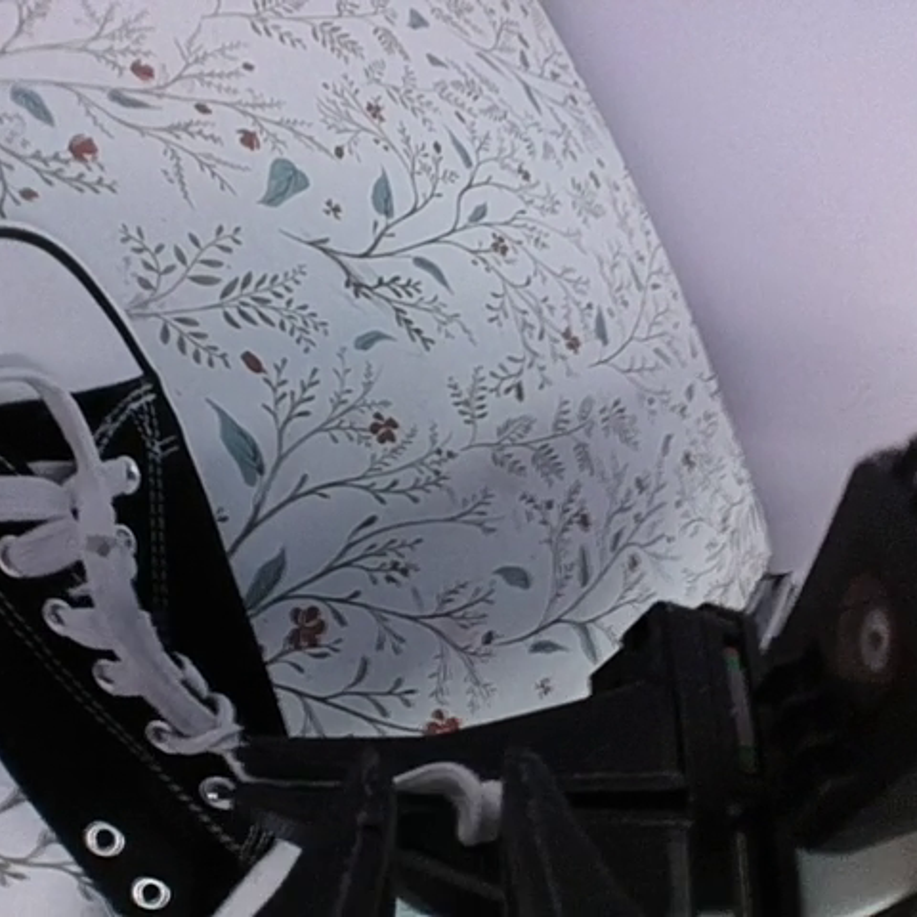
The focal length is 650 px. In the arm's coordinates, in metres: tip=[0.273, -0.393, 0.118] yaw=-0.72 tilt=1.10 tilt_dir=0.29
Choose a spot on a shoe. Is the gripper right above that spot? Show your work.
Shoe: at (54, 553)
Going straight down, the gripper lands at: (448, 779)
Error right in the picture ≈ -0.049 m
Error up in the picture ≈ 0.038 m
Picture right, in the arm's axes = (cos(yaw), sin(yaw)) = (cos(-0.72), sin(-0.72)) = (0.752, -0.659)
Picture up, in the arm's axes = (-sin(yaw), cos(yaw)) = (0.659, 0.752)
Move = error right · picture right + error up · picture up = -0.049 · (0.752, -0.659) + 0.038 · (0.659, 0.752) = (-0.012, 0.061) m
Goal = tip + move = (0.273, -0.393) + (-0.012, 0.061) = (0.261, -0.332) m
Length of the move = √((-0.012)² + 0.061²) = 0.062 m
Lined up (within 0.02 m)? 0.062 ≥ 0.02, so no
